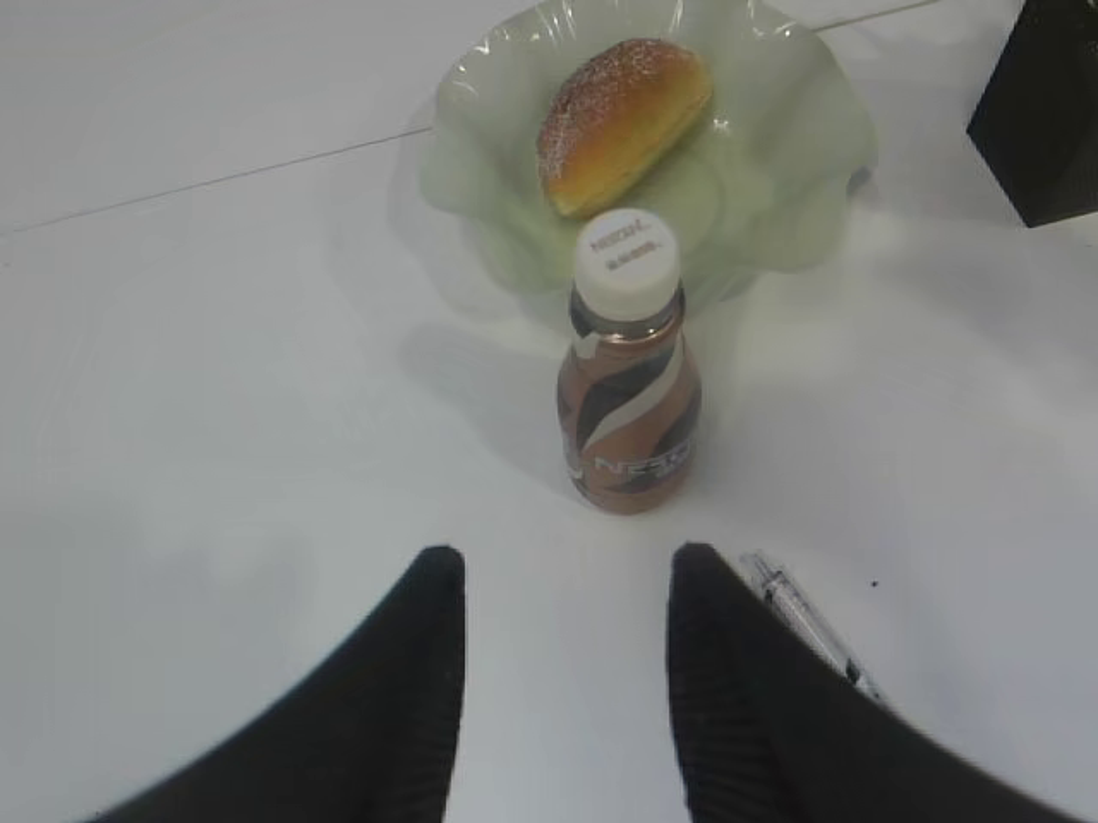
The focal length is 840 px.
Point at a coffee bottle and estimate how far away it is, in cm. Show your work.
Position in the image: (627, 384)
Edge pixels: (565, 360), (692, 360)
Apparent span = 692 − 565 = 127 px
Real span ≈ 4.5 cm
Depth = focal length × real span ÷ apparent span = 840 × 4.5 ÷ 127 = 29.8 cm
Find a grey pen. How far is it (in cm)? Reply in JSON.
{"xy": [772, 582], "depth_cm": 35.3}
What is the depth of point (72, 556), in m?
0.395
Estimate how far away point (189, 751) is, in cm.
35.0
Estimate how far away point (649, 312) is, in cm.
25.7
